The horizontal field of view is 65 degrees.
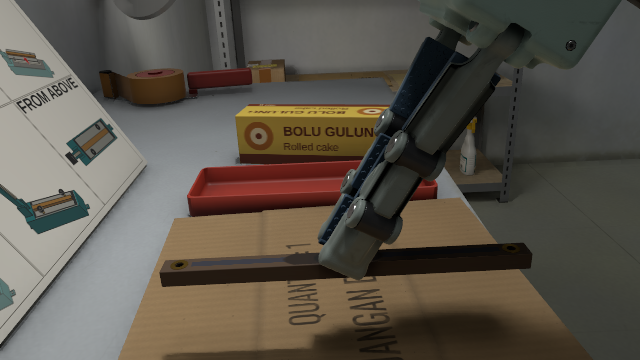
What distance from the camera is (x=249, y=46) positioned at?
2.40m

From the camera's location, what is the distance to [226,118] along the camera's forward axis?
0.87m

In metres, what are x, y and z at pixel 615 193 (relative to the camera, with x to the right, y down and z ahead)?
(1.337, 0.061, 2.283)

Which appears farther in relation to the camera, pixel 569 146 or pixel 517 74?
pixel 569 146

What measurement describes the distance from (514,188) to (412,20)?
925mm

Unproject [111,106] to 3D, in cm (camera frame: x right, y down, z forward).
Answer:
(-40.7, -14.3, 98.5)

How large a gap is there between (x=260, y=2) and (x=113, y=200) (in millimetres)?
1967

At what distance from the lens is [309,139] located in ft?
2.07

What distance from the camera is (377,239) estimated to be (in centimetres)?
25.8

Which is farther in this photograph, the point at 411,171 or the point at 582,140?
the point at 582,140

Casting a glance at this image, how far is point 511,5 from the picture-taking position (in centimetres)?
19.3

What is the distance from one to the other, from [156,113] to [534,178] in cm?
206.4

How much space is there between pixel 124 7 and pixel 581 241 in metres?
1.74

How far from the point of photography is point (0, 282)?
0.37m

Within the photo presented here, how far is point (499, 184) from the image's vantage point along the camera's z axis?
220.8 cm

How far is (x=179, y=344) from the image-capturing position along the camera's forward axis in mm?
322

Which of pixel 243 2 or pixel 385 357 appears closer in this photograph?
pixel 385 357

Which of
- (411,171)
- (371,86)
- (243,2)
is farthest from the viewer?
(243,2)

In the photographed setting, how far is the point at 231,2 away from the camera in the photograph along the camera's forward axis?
2.31 m

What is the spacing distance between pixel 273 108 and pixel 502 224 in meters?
1.64

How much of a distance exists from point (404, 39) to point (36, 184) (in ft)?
7.10

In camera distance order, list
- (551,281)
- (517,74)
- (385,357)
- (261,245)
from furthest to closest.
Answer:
(517,74), (551,281), (261,245), (385,357)

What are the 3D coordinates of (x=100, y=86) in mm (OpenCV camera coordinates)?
(-497, -212, 1144)
